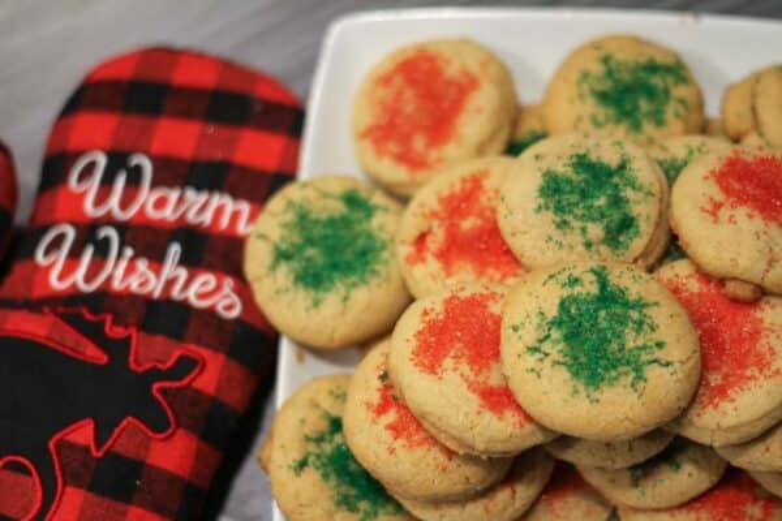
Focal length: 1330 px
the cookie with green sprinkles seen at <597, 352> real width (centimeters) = 6.0
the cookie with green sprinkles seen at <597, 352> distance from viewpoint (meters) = 0.385
